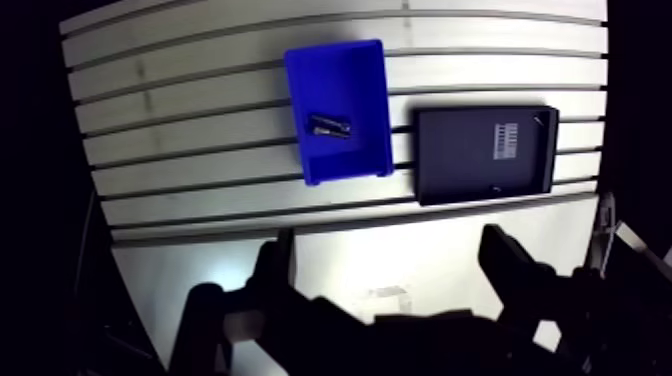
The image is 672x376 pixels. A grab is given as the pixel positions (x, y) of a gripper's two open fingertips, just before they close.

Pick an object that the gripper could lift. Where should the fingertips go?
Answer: [[274, 109], [321, 105]]

